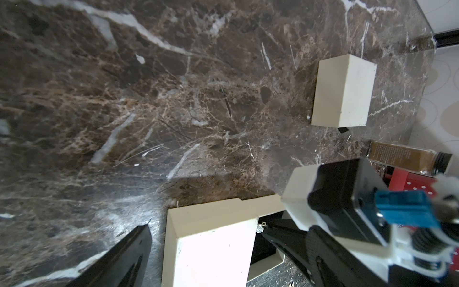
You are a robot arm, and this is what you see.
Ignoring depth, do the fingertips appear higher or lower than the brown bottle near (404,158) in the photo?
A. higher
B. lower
B.

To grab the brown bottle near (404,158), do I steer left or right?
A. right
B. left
A.

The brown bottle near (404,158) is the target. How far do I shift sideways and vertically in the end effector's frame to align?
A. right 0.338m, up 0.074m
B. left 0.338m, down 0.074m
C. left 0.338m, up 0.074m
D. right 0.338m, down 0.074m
D.

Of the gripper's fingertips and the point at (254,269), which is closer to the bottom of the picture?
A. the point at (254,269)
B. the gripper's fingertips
A.

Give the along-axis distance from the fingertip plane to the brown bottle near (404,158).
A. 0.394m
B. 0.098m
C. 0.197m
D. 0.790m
C.

